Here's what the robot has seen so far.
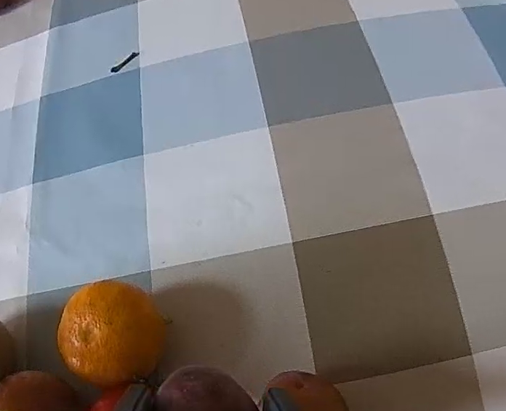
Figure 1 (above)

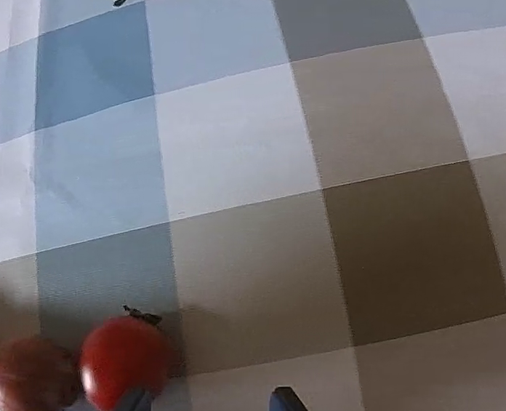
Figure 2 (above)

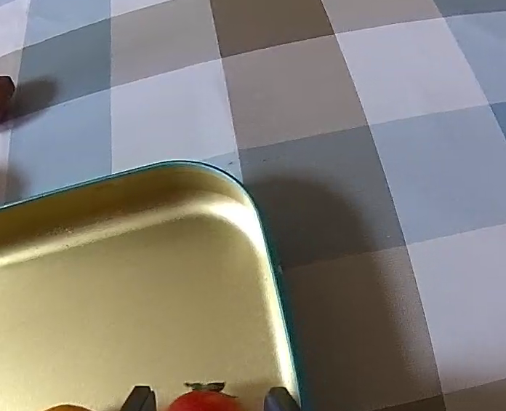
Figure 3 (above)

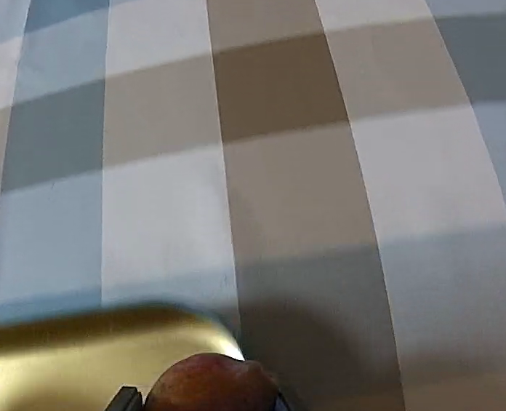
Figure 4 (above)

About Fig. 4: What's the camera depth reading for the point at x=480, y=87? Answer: I'd say 0.267 metres.
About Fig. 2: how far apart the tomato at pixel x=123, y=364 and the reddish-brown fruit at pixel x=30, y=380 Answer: Best guess: 0.037 metres.
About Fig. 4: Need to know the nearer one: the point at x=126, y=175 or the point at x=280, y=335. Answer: The nearer one is the point at x=280, y=335.
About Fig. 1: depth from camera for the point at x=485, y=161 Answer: Maybe 0.244 metres.
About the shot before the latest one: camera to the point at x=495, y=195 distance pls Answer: 0.232 metres or so.
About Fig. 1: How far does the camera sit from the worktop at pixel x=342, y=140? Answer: I'd estimate 0.262 metres.
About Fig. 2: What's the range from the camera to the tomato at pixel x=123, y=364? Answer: It's roughly 0.180 metres from the lens.
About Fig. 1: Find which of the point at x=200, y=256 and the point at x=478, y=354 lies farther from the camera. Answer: The point at x=200, y=256 is deeper.
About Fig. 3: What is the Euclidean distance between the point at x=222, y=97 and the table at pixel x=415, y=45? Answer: My estimate is 0.110 metres.
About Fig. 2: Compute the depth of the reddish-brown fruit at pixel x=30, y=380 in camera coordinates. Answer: Estimated at 0.180 metres.
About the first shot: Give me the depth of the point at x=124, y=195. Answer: Close to 0.265 metres.
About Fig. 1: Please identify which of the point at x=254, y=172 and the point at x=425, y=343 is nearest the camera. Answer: Pretty sure it's the point at x=425, y=343.
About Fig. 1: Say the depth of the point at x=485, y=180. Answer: 0.240 metres, roughly.
